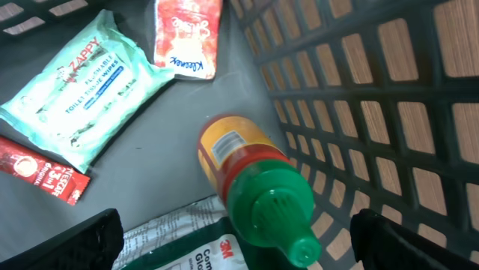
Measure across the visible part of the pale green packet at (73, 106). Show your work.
Physical size ≈ 12.0 cm
Endpoints: (37, 145), (134, 43)
Apparent size = √((134 - 37)² + (145 - 43)²) = 141 px
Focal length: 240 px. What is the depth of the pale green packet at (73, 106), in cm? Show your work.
Distance = focal length × physical size / apparent size = 240 × 12.0 / 141 = 20.4 cm
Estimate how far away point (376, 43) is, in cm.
10.4
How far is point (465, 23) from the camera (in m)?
0.073
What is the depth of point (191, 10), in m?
0.199
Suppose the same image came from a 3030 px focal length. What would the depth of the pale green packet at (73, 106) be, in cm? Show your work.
Distance = focal length × physical size / apparent size = 3030 × 12.0 / 141 = 257.9 cm
